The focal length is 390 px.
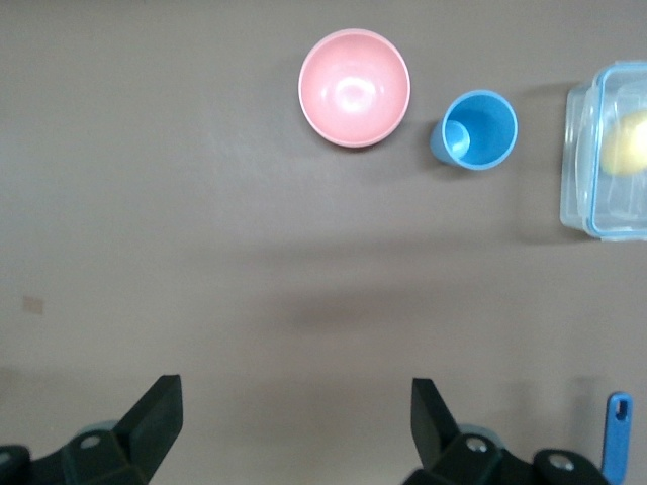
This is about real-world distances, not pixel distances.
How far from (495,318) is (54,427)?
68.1 cm

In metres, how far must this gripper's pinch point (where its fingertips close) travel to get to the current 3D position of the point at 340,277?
0.396

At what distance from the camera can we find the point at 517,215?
548 millimetres

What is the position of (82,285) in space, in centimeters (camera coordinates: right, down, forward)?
(-35.1, 6.0, 55.8)

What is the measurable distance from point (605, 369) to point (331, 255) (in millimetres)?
444

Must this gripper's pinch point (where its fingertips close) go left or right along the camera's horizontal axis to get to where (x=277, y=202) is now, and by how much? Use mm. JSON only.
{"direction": "left", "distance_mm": 57}

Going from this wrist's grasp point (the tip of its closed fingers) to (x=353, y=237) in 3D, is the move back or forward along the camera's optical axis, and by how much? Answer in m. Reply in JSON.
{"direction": "forward", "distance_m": 0.387}

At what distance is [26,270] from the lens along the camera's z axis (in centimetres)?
55.5

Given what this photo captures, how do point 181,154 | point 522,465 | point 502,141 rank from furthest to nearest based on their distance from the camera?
point 181,154, point 502,141, point 522,465

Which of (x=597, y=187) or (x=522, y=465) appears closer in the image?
(x=522, y=465)

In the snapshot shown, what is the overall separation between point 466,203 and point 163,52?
460 mm

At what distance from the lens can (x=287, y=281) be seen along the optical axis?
0.558 meters

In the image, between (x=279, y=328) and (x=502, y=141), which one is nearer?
(x=502, y=141)

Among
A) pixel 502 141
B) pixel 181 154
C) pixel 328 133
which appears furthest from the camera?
pixel 181 154

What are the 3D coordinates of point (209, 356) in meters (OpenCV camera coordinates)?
(-0.171, 0.165, 0.572)

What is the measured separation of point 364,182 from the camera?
21.30 inches

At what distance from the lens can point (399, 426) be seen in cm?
58.8

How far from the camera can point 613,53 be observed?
519 millimetres

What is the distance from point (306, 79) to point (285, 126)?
72mm

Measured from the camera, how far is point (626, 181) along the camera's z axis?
49.8 cm

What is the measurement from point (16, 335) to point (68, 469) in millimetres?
617

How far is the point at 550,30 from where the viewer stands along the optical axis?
0.516m

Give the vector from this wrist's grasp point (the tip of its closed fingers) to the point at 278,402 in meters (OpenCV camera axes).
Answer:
(-0.060, 0.177, 0.419)

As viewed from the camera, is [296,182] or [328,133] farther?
[296,182]

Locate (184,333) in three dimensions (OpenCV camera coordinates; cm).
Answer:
(-20.6, 13.1, 56.8)

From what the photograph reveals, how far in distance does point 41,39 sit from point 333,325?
55.2cm

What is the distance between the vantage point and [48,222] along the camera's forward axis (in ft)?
1.793
